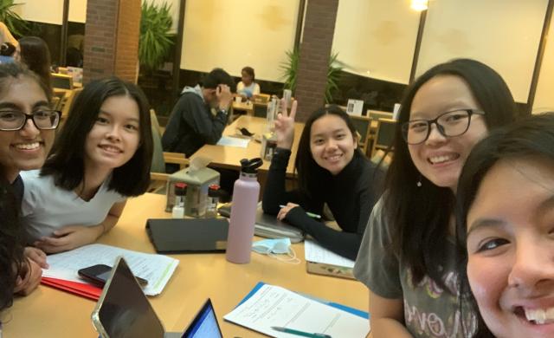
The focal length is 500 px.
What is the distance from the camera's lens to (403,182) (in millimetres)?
1318

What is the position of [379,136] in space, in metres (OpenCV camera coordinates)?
(1.32, -0.42, 6.39)

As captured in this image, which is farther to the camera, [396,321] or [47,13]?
[47,13]

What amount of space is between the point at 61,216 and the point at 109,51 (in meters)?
5.77

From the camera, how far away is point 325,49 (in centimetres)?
707

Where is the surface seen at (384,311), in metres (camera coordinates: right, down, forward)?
(0.30, 0.39, 1.36)

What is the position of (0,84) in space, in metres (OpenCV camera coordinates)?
(-0.73, -0.22, 1.31)

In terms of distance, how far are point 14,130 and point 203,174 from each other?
0.96 metres

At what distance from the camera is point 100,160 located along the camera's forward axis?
170 cm

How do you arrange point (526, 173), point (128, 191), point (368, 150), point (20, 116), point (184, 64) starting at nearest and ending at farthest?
point (526, 173) < point (20, 116) < point (128, 191) < point (368, 150) < point (184, 64)

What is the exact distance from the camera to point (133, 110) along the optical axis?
174 centimetres

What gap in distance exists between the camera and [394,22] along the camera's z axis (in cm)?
799

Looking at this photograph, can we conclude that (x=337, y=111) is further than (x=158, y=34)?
No

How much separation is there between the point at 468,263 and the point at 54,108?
1.23 meters

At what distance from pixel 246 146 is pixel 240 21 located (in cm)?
500

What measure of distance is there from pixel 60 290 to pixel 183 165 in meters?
2.18

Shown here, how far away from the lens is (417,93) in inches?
49.6

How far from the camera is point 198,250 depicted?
5.78ft

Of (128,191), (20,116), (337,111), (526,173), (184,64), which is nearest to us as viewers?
(526,173)

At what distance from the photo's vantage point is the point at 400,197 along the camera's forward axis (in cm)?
130

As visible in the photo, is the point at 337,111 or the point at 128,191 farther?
the point at 337,111

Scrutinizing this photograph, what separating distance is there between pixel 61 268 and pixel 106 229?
0.37 m

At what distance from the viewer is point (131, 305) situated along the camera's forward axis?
1.00 meters
